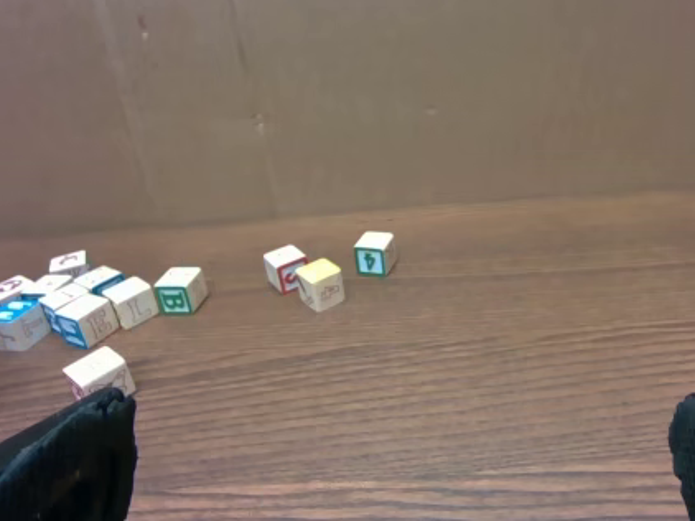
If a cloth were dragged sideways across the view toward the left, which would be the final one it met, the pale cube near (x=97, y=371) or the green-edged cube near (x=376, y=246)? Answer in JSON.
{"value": "the pale cube"}
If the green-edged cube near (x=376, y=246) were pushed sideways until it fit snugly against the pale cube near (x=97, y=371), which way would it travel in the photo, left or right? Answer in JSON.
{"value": "left"}
